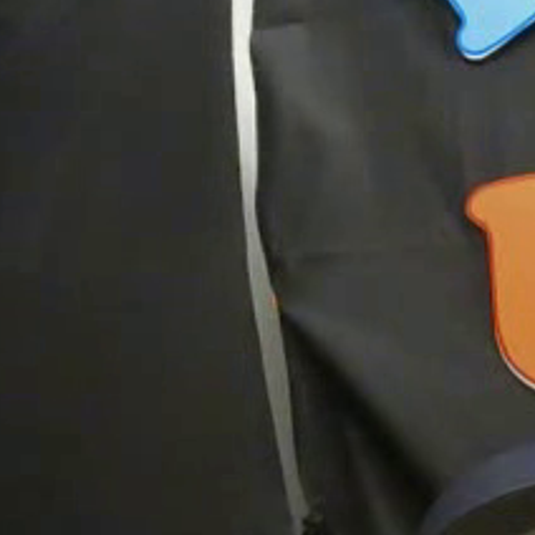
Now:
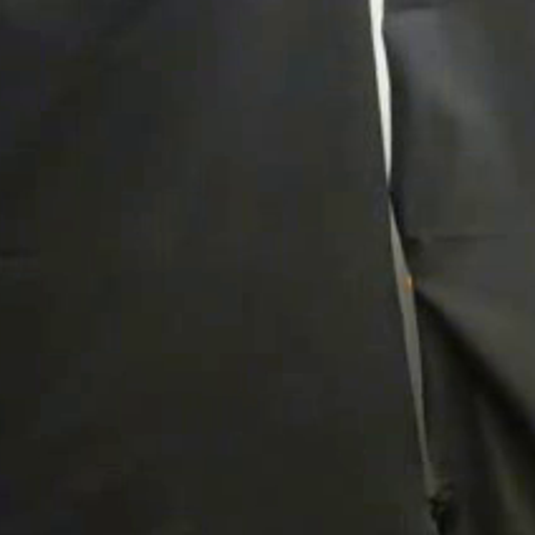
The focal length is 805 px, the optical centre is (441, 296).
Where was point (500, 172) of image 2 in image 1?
[365, 189]
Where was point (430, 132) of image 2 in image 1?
[295, 149]
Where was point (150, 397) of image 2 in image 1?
[12, 419]
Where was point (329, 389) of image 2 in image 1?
[194, 410]
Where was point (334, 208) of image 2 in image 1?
[197, 226]
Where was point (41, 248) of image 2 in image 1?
out of view
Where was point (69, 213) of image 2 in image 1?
out of view
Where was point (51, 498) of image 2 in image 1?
out of view
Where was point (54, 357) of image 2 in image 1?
out of view
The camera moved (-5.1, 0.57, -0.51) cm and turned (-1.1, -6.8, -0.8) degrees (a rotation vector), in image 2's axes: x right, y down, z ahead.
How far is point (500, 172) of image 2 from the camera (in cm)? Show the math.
Match in image 1: (365, 189)
Lens distortion: too large to triangulate
Estimated depth ≈ 103.7 cm
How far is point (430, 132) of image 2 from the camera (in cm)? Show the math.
Match in image 1: (295, 149)
Lens distortion: too large to triangulate
Estimated depth ≈ 108.5 cm
